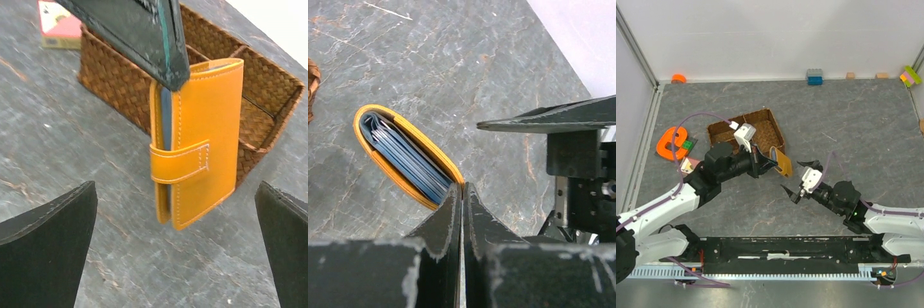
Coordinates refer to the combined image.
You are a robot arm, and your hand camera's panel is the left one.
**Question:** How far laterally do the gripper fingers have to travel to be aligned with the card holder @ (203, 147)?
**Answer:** right by 17 mm

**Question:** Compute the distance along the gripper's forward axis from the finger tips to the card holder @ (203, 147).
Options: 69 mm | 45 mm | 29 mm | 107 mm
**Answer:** 29 mm

